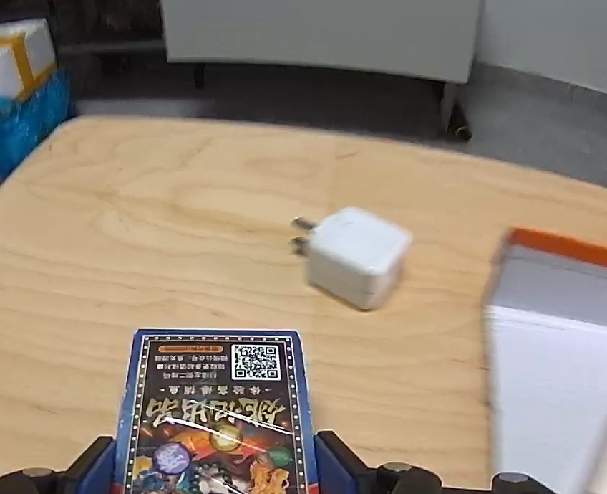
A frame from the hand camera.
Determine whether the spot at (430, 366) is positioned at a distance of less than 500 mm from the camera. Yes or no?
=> yes
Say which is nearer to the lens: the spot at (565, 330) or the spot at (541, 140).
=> the spot at (565, 330)
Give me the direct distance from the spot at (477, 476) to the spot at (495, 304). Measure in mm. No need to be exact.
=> 97 mm
